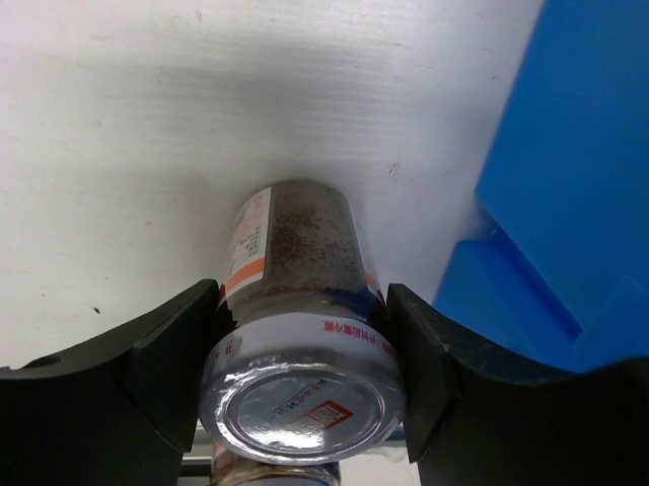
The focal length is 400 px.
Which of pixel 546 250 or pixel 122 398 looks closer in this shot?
pixel 122 398

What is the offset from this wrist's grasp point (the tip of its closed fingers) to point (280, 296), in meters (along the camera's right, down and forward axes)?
(-0.005, -0.003, -0.036)

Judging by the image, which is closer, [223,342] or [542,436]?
[542,436]

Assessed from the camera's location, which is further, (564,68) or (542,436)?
(564,68)

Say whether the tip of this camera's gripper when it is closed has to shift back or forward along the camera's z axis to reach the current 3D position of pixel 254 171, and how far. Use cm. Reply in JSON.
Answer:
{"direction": "forward", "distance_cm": 2.3}

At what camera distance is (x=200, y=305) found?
126 millimetres

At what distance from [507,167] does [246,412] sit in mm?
136

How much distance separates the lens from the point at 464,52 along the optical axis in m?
0.152

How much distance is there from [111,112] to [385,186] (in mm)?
118

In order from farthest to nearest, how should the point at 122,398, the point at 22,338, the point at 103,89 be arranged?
the point at 22,338 → the point at 103,89 → the point at 122,398

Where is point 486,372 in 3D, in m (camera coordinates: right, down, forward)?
(0.028, 0.021, 0.066)

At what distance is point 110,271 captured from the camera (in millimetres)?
196

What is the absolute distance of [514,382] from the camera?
0.173 feet

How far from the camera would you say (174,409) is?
0.344 ft

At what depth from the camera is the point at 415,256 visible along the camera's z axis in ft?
0.684

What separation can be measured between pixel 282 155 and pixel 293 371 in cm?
10.0

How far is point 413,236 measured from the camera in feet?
0.659

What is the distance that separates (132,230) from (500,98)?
0.563 feet

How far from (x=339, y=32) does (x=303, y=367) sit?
11.8 cm

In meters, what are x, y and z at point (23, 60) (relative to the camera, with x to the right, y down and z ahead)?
(-0.104, -0.066, 0.140)

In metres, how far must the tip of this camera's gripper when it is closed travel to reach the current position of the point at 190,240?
0.071

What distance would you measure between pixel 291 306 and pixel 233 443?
0.045 metres

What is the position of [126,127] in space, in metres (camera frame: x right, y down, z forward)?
(-0.076, -0.048, 0.157)

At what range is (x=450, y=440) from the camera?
0.078m

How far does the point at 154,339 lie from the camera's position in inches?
3.62

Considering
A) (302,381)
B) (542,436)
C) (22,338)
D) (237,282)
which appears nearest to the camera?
(542,436)

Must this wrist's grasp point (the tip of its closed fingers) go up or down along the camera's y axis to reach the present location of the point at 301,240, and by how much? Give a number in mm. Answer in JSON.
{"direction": "up", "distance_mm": 19}
